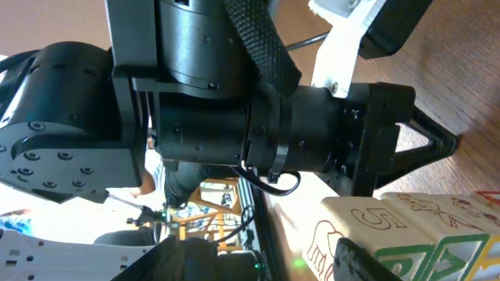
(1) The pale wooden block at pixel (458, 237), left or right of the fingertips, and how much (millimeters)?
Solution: Right: 72 mm.
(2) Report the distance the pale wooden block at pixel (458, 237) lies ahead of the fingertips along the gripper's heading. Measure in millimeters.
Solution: Around 8 mm.
